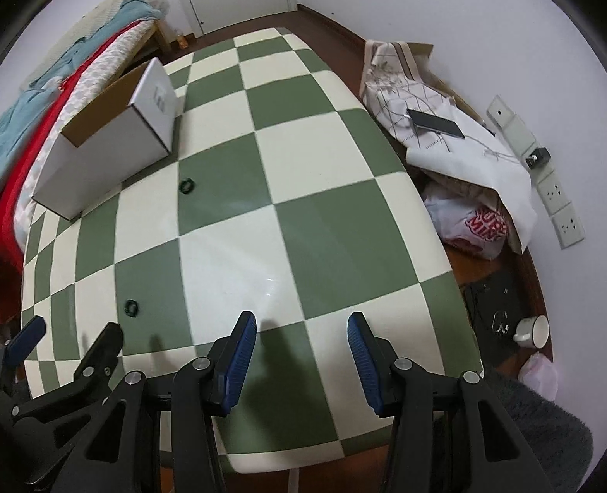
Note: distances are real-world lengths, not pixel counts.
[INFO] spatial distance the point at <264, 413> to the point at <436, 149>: 56 cm
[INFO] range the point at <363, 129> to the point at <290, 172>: 7 cm
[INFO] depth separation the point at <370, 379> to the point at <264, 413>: 4 cm
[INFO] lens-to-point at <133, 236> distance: 17 cm
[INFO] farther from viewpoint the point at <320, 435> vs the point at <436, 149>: The point at <436, 149>
